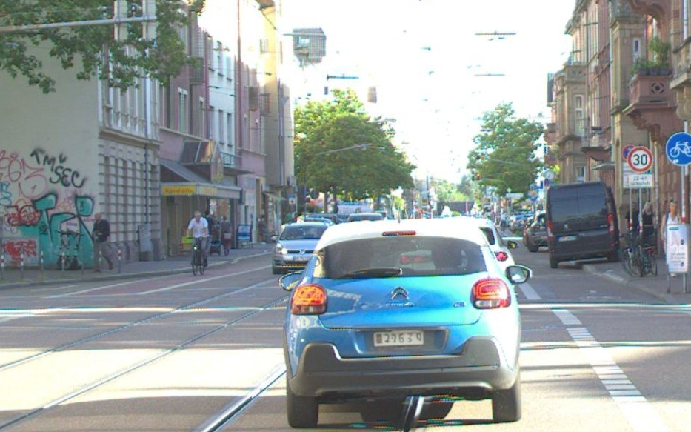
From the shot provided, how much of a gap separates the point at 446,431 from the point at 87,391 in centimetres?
555

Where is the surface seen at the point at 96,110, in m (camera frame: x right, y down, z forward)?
(-7.76, -3.28, 79.83)

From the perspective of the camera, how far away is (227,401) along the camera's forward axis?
69.7 feet

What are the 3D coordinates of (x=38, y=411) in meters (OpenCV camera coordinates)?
(-2.48, 1.57, 20.63)

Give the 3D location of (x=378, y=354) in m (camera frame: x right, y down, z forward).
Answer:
(0.22, 0.94, 17.37)

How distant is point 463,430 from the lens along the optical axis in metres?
17.8

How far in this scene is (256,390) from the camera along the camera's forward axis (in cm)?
2234

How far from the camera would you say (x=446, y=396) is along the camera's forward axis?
58.7 feet

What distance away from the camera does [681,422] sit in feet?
59.0

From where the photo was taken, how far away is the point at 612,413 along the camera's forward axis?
742 inches

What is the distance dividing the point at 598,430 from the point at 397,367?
1484 mm

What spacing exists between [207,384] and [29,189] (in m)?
57.4

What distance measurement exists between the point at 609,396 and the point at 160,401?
12.5 feet

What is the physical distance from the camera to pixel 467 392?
684 inches

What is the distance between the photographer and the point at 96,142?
262 ft

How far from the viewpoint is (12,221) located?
261 feet
